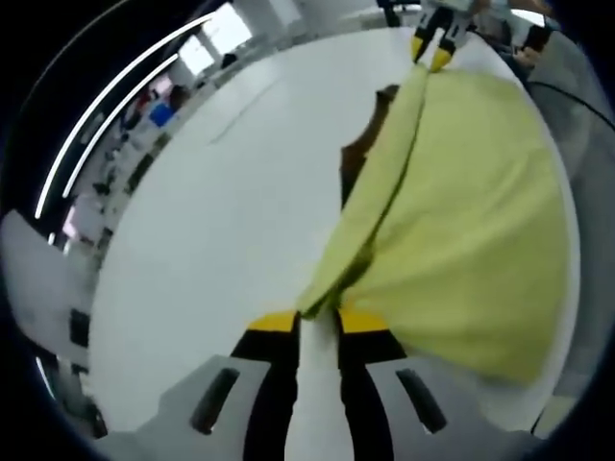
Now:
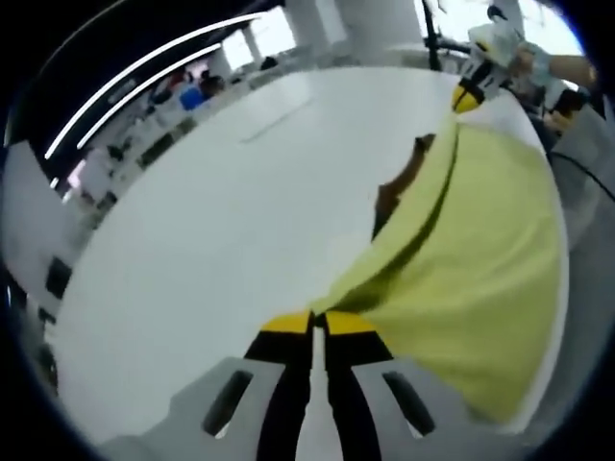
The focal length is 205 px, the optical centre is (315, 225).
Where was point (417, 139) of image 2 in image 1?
[378, 93]
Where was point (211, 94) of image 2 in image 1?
[179, 105]
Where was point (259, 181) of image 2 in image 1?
[232, 175]
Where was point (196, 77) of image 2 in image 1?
[161, 92]
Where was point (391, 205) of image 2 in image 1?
[358, 164]
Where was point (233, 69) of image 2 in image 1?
[195, 75]
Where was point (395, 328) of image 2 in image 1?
[386, 298]
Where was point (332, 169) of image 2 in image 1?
[297, 145]
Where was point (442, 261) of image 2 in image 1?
[424, 213]
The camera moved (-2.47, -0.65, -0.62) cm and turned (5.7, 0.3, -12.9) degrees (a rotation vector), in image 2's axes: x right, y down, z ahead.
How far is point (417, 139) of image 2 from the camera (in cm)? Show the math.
Same point in image 1: (378, 93)
Lens distortion: too large to triangulate
Estimated depth ≈ 23.1 cm
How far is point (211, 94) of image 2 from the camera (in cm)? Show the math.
Same point in image 1: (179, 105)
Lens distortion: too large to triangulate
Estimated depth ≈ 171.2 cm
